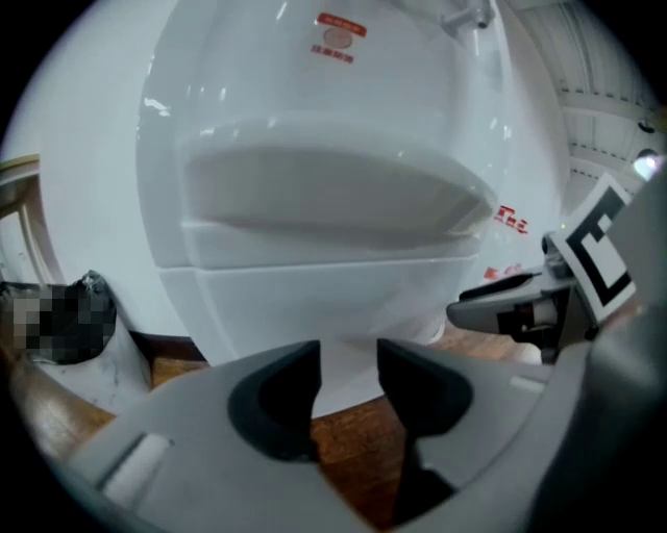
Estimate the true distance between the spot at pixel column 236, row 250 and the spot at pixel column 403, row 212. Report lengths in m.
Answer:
It comes to 0.083 m.
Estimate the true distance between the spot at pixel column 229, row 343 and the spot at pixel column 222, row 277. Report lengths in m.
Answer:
It comes to 0.055 m.
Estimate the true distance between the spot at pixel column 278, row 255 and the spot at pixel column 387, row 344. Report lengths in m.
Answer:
It comes to 0.089 m.
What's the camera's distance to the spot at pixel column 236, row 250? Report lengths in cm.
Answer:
About 6.5 cm from the camera.
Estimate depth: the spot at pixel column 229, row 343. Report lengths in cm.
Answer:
It's about 9.0 cm away.
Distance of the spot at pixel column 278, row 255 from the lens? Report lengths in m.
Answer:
Estimated at 0.073 m.
